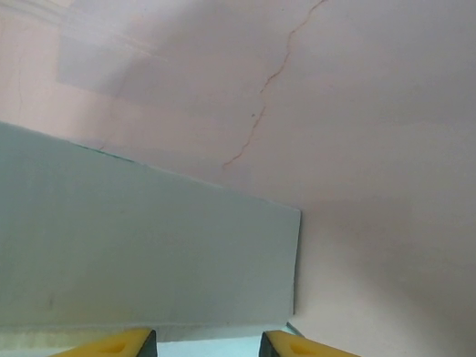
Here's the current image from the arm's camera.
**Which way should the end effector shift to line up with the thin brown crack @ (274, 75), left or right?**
Right.

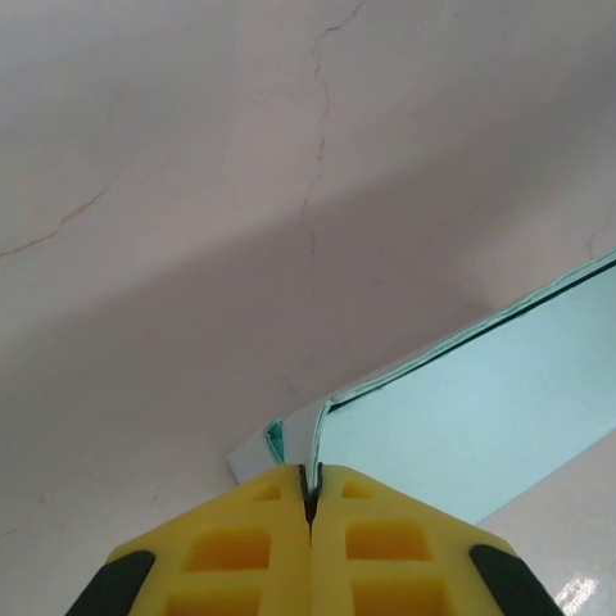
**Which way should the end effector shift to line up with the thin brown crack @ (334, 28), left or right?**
Right.

